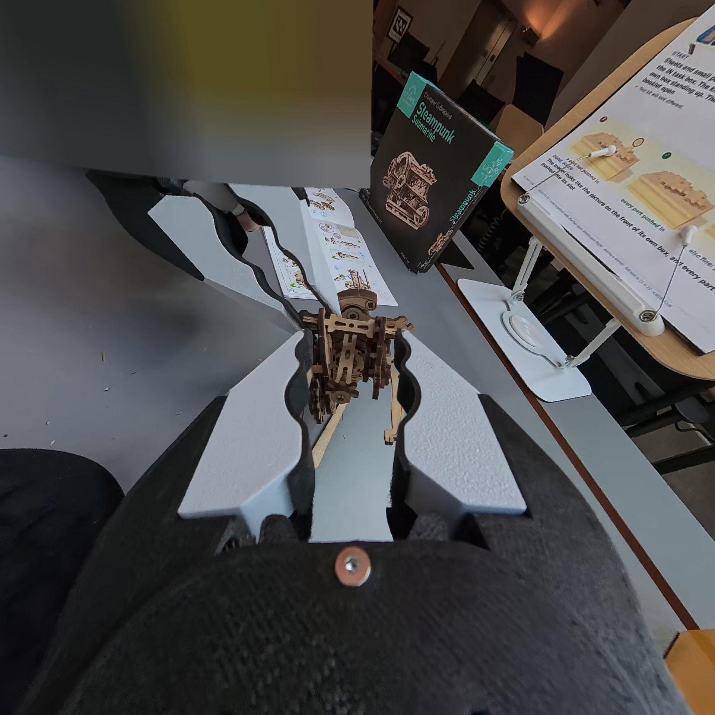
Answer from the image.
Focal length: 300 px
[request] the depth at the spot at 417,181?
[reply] 0.400 m
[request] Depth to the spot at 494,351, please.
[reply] 0.401 m
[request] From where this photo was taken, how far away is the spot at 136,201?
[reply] 0.148 m
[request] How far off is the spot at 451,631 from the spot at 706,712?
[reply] 0.274 m
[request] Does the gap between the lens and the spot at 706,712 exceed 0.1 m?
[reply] yes
